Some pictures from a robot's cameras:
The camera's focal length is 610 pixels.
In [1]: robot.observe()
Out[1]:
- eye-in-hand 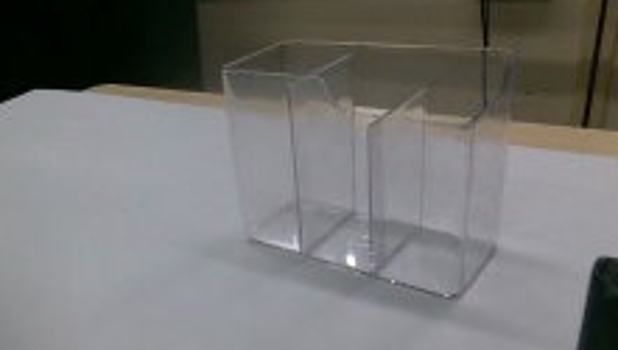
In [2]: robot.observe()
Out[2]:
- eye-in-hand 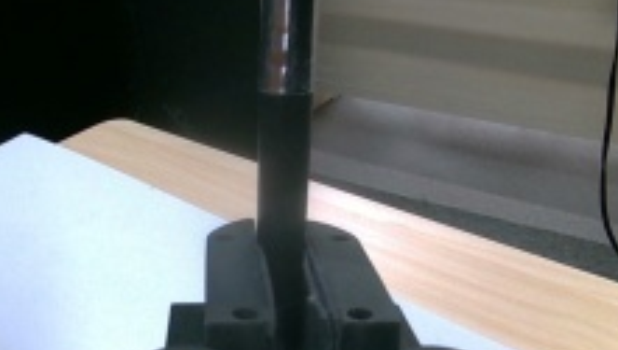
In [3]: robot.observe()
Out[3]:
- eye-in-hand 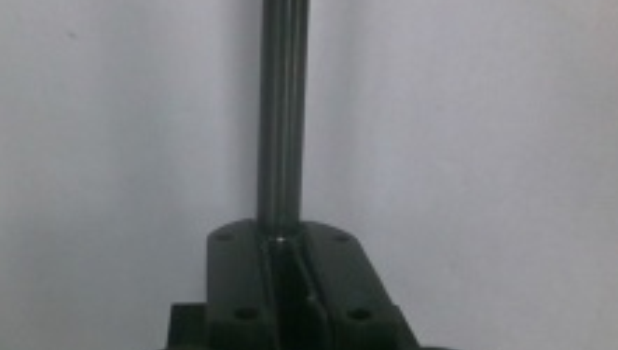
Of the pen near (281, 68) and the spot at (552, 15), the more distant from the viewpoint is the spot at (552, 15).
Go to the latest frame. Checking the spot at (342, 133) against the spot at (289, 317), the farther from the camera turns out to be the spot at (342, 133).
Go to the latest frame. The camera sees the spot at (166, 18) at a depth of 4.6 inches.
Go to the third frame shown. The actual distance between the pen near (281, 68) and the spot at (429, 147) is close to 1.7 inches.
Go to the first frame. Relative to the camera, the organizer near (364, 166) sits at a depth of 11.2 inches.
